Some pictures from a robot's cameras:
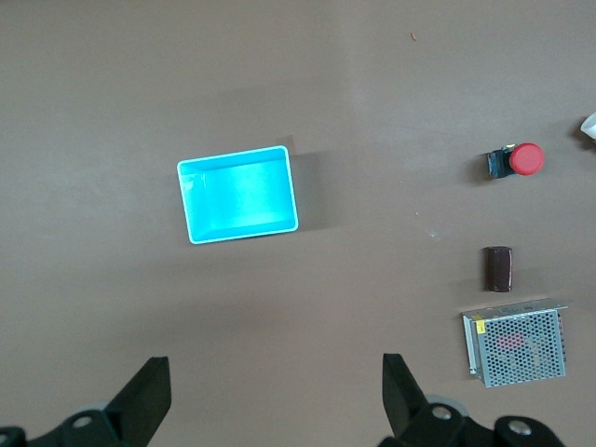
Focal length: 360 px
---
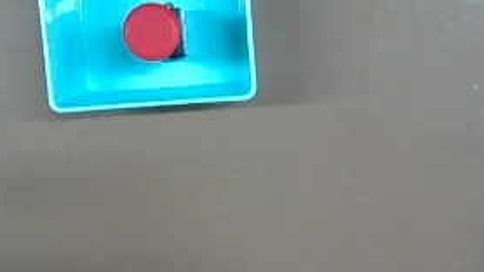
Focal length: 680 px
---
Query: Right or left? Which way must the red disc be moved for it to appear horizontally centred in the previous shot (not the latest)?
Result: left
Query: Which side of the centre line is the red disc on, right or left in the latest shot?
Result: left
